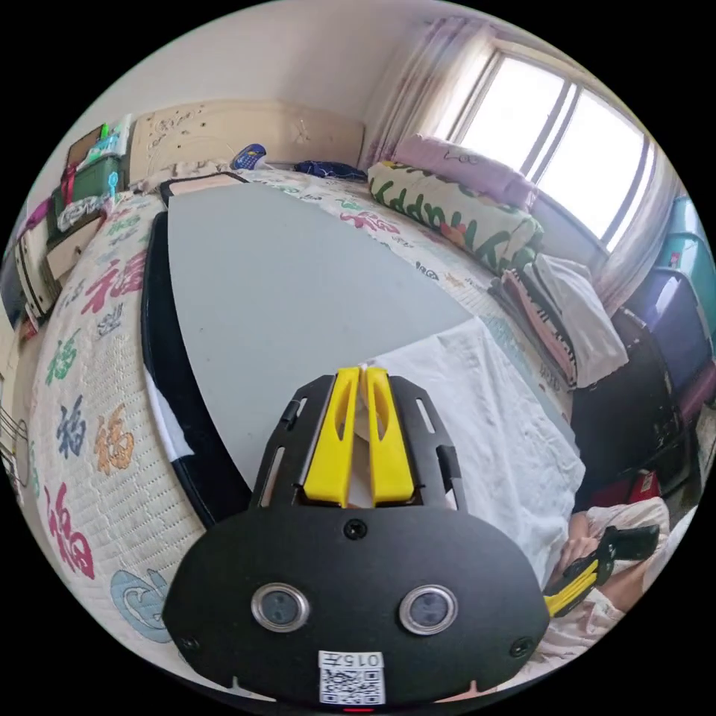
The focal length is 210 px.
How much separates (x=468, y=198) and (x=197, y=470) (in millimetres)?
1818

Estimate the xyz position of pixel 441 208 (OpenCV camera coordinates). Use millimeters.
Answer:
(571, -1120, 1184)

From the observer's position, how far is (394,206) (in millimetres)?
1443

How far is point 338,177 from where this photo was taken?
189.9 centimetres

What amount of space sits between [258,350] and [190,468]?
213mm

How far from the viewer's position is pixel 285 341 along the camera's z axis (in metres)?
0.356

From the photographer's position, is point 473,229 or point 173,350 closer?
point 173,350

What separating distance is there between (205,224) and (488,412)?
1083mm

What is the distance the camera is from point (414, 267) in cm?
71.3

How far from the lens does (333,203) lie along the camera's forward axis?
1.058 meters

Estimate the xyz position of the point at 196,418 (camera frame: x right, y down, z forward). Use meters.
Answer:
(-0.236, 0.075, 0.239)

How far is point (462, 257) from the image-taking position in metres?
1.120

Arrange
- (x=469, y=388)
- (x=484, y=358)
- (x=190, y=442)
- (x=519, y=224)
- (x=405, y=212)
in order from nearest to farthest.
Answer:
1. (x=190, y=442)
2. (x=469, y=388)
3. (x=484, y=358)
4. (x=519, y=224)
5. (x=405, y=212)

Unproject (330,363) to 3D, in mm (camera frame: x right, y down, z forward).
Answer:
(-55, -4, 356)

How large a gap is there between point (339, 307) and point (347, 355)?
132 mm

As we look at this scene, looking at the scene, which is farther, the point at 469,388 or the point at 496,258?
the point at 496,258

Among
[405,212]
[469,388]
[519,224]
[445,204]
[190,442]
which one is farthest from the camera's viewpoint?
[405,212]

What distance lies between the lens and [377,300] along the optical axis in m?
0.507

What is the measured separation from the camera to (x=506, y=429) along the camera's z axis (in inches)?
14.73

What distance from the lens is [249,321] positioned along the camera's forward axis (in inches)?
14.13

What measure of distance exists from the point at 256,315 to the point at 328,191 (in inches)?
62.10

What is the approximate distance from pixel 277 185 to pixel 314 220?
923 millimetres

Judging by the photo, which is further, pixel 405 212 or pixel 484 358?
pixel 405 212
